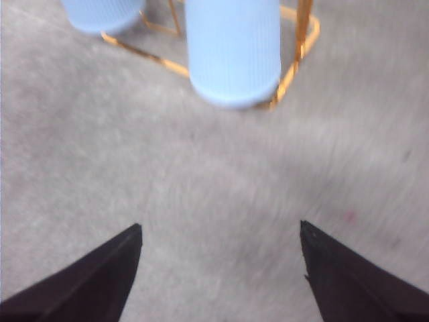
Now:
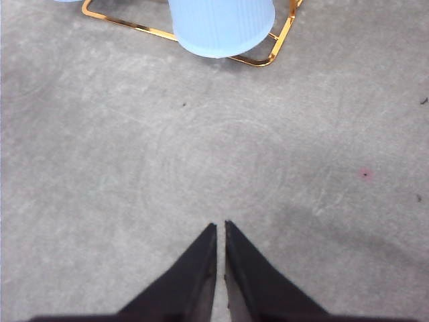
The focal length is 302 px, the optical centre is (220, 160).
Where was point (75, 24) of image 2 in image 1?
[94, 48]
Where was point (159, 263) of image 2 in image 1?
[161, 284]
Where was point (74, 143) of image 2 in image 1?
[88, 164]
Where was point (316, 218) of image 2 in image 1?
hidden
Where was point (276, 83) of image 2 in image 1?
[277, 124]
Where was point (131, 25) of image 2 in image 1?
[147, 55]
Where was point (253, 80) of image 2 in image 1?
[256, 120]
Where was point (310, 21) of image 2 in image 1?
[312, 69]
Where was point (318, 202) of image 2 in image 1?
hidden
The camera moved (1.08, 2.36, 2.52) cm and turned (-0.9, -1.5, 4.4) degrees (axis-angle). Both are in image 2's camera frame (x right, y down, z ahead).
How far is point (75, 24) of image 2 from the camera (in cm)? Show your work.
Match in image 1: (94, 48)
Lens distortion: small
Corrected for the turn = (94, 48) rotated by (0.9, 1.5, -4.4) degrees = (94, 54)
Parallax in y = 54 − 24 = 30 px
Pixels from centre = 54 − 160 = -106 px
Depth = (focal length × move down − pixels from centre × move ahead) / parallax = (302 × 2.36 − (-106) × 2.52) / 30 = (712.72 − (-267.12)) / 30 = 979.84 / 30 = 32.7 cm
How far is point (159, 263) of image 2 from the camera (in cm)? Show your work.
Match in image 1: (161, 284)
Lens distortion: small
Corrected for the turn = (161, 284) rotated by (0.9, 1.5, -4.4) degrees = (179, 282)
Parallax in x = 179 − 159 = 20 px
Pixels from centre = 179 − 220 = -41 px
Depth = (focal length × move right − pixels from centre × move ahead) / parallax = (302 × 1.08 − (-41) × 2.52) / 20 = (326.16 − (-103.32)) / 20 = 429.48 / 20 = 21.5 cm
